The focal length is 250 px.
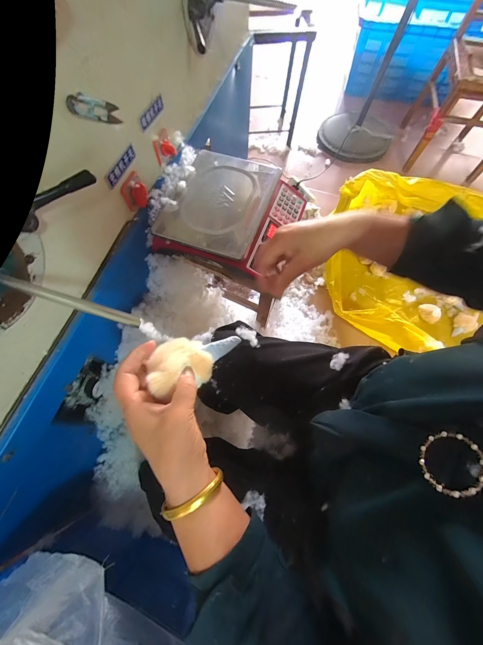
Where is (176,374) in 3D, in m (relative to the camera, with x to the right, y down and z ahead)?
(-0.065, 0.051, 0.250)

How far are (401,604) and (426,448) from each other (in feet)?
0.291

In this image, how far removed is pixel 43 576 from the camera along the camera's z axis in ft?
1.287

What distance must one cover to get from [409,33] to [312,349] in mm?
1970

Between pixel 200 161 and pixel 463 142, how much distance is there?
1.804 meters

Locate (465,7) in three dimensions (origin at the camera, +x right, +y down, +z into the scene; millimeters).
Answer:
(1322, -1858, 1480)

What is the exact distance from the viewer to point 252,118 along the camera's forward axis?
5.018 ft

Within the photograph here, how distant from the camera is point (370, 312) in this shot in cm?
91.6

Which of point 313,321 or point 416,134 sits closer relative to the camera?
point 313,321

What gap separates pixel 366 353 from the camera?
45.6cm

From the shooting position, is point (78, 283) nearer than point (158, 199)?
Yes

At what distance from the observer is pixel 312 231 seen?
31.5 cm

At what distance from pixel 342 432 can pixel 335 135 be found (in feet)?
5.718

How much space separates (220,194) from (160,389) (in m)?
0.528

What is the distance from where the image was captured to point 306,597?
0.795 ft

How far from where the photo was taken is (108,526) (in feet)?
2.217

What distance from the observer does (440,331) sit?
3.426ft

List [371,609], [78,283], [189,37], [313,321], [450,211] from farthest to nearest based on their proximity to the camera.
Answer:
[313,321] > [189,37] > [78,283] > [450,211] > [371,609]

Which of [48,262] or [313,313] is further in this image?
[313,313]

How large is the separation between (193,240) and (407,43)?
1876 millimetres

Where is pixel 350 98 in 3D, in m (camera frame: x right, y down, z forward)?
(0.720, -1.482, 1.656)

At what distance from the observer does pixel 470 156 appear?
1.548 metres

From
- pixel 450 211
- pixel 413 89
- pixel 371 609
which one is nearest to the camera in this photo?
pixel 371 609
